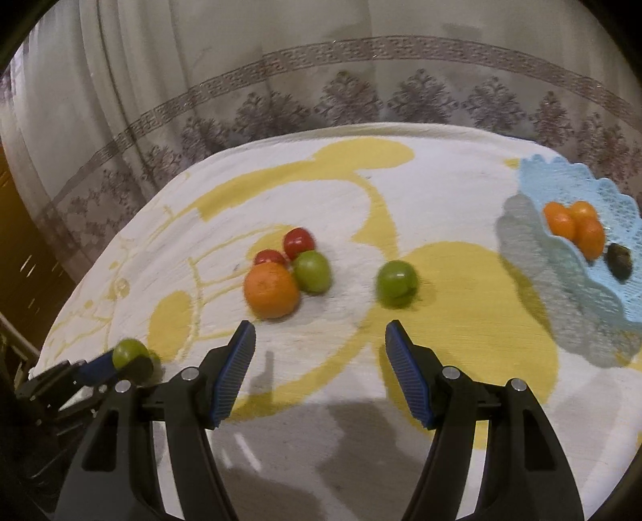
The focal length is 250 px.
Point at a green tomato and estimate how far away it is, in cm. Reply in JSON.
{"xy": [313, 273], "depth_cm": 17.2}
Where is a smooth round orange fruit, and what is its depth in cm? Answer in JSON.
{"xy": [271, 290], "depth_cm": 15.7}
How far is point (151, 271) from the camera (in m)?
0.24
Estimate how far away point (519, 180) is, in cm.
20.6
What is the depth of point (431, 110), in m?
0.38
